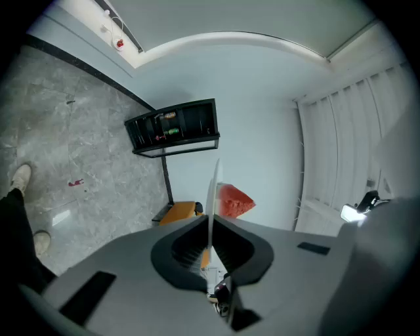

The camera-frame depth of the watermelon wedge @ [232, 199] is 0.14 metres.
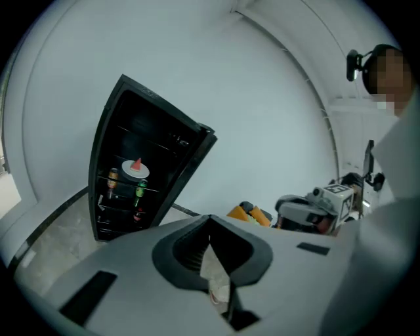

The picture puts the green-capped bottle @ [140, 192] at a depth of 0.59 metres.
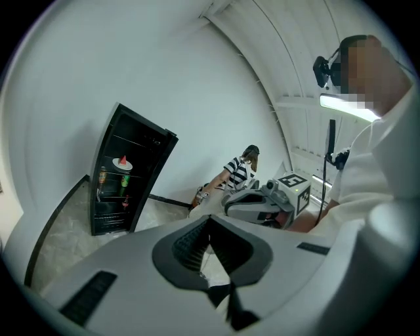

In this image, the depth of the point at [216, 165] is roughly 1.74 metres.
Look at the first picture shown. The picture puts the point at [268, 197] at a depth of 1.63 metres.
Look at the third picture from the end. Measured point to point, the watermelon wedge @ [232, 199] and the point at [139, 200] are 1.45 metres apart.
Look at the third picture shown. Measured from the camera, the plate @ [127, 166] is 0.63 metres away.
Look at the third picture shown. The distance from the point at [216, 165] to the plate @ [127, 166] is 1.34 metres.
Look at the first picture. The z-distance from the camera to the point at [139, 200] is 1.13 metres.
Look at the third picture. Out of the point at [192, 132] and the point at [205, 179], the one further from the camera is the point at [205, 179].
